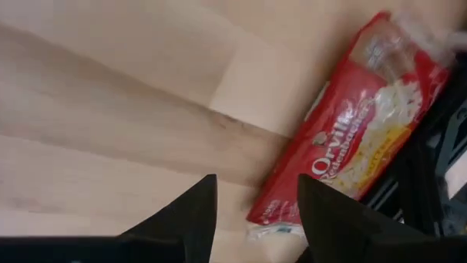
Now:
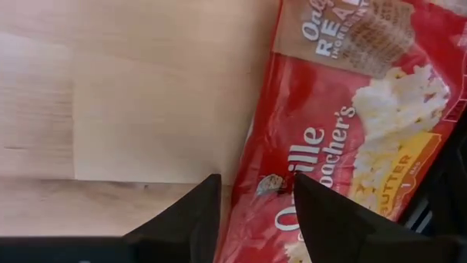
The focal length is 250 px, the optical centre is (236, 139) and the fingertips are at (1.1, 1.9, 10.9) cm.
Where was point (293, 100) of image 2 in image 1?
[348, 89]
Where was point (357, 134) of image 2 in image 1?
[370, 116]
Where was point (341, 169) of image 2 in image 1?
[355, 138]
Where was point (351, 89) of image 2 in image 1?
[377, 87]
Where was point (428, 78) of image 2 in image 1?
[414, 90]
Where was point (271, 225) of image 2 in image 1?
[309, 167]
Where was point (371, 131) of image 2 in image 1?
[378, 115]
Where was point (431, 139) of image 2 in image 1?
[404, 131]
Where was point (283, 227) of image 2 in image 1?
[316, 171]
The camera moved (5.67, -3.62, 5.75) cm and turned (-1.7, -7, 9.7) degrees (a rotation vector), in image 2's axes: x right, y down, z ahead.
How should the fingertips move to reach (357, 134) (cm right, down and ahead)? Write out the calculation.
Same point in image 1: (370, 116)
Lens distortion: small
With the camera's turn undone = (370, 116) rotated by (1.7, 7, -9.7) degrees = (406, 80)
Shift in y = 80 - 134 = -54 px
Pixels from centre = 80 - 139 = -59 px
Depth = (focal length × move down - pixels from centre × move ahead) / shift = (250 × (-3.62) - (-59) × 5.75) / (-54) = (-905 - (-339.25)) / (-54) = -565.75 / (-54) = 10.5 cm
Right of the camera = (x - centre x) × depth / focal length = (357 - 236) × 10.5 / 250 = 5.1 cm
Down from the camera = (y - centre y) × depth / focal length = (134 - 139) × 10.5 / 250 = -0.2 cm
Offset = (right, down, depth) - fingertips = (5.1, -0.2, 10.5) - (1.1, 1.9, 10.9) = (4.0, -2.1, -0.4) cm
Is that point where the fingertips would close? no
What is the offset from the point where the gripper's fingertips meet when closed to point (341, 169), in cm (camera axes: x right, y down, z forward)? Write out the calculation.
Same point in image 1: (355, 138)
Lens distortion: small
With the camera's turn undone = (355, 138) rotated by (1.7, 7, -9.7) degrees = (392, 106)
Shift in y = 106 - 169 = -63 px
Pixels from centre = 106 - 139 = -33 px
Depth = (focal length × move down - pixels from centre × move ahead) / shift = (250 × (-3.62) - (-33) × 5.75) / (-63) = (-905 - (-189.75)) / (-63) = -715.25 / (-63) = 11.4 cm
Right of the camera = (x - centre x) × depth / focal length = (341 - 236) × 11.4 / 250 = 4.8 cm
Down from the camera = (y - centre y) × depth / focal length = (169 - 139) × 11.4 / 250 = 1.4 cm
Offset = (right, down, depth) - fingertips = (4.8, 1.4, 11.4) - (1.1, 1.9, 10.9) = (3.7, -0.5, 0.5) cm
Is that point where the fingertips would close? maybe
